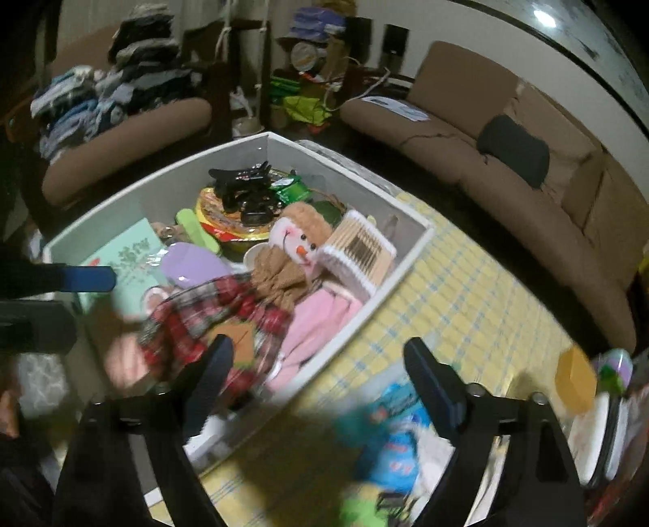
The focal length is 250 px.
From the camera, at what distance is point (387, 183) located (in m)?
0.507

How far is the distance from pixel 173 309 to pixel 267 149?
1.041 ft

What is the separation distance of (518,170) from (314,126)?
107.6cm

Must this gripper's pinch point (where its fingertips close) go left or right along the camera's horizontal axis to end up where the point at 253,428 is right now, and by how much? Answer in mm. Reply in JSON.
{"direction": "left", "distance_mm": 42}

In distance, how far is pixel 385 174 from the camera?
3.333 feet

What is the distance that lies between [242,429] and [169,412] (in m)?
0.088

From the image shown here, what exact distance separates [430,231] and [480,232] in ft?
2.454

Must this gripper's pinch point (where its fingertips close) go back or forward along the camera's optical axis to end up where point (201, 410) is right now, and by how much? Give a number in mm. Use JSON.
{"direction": "back", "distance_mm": 55}

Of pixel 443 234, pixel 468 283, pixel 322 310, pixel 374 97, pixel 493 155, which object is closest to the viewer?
pixel 322 310

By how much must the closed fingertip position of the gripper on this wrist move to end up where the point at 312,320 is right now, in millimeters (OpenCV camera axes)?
(-7, 12, 105)

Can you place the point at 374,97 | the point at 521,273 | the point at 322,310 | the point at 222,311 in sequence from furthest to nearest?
the point at 374,97, the point at 521,273, the point at 322,310, the point at 222,311

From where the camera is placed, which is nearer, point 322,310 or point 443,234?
point 322,310

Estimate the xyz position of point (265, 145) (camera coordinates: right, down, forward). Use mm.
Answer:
(-90, -207, 375)

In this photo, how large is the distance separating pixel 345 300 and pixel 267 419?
14.0cm

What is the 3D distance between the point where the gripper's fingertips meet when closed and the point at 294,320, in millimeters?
101

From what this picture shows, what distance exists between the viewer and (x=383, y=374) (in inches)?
9.88

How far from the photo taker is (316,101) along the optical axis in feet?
3.666

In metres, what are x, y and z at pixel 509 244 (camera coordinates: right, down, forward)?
(0.717, -0.093, 0.734)

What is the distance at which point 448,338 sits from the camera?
29.4 cm

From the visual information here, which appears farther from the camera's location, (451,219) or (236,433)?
(451,219)

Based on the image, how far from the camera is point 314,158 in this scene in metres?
0.332

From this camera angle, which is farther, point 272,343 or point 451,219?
point 451,219

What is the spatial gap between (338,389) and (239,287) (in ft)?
0.483

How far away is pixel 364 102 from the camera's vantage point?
0.935 metres

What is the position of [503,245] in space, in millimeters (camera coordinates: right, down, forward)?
(705, -88, 756)

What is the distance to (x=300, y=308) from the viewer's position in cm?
23.6

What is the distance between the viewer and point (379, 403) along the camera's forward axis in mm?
216
